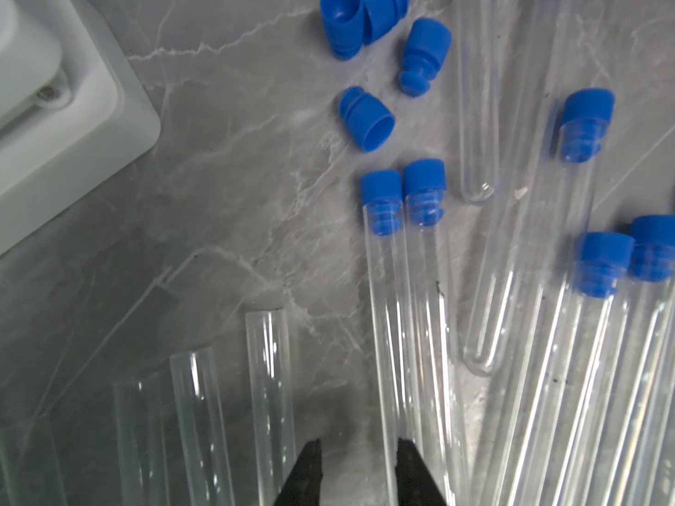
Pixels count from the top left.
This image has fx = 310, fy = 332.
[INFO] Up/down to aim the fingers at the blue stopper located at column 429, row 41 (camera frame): Up
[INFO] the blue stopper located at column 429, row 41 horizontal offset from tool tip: 0.9 in right
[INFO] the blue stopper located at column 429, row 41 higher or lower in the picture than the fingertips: Higher
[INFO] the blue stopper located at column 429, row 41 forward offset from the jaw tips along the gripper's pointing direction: 2.9 in
